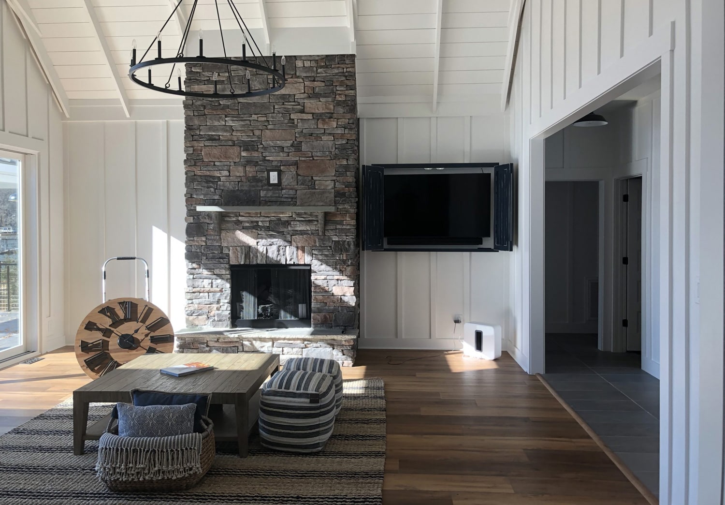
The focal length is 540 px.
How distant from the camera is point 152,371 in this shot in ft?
12.1

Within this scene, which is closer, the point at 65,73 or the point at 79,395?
the point at 79,395

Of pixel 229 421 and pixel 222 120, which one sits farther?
pixel 222 120

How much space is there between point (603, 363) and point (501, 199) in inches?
78.5

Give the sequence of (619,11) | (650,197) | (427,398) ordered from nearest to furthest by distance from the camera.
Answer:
1. (619,11)
2. (427,398)
3. (650,197)

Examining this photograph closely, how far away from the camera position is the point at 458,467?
3.11 m

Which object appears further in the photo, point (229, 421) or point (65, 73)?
point (65, 73)

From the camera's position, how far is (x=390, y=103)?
6.10m

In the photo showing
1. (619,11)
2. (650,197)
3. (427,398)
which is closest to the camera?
(619,11)

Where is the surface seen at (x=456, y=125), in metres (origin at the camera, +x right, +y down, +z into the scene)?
(1.07, -1.44, 6.10)

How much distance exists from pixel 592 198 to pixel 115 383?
6370 millimetres

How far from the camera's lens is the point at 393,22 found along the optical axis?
5398 millimetres

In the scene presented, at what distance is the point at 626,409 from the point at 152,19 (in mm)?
5600

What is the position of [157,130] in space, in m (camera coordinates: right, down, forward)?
(-2.37, -1.41, 6.20)

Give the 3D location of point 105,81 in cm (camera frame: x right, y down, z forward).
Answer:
(-288, -191, 602)

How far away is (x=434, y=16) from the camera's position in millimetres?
5332

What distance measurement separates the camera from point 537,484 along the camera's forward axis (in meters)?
2.90

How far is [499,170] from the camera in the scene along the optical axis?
5.75 meters

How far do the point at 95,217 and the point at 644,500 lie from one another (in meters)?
5.98

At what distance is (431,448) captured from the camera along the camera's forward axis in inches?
133

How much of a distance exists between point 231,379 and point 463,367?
269 centimetres

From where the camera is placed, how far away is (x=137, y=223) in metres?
6.23

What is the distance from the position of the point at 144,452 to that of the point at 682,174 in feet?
9.58
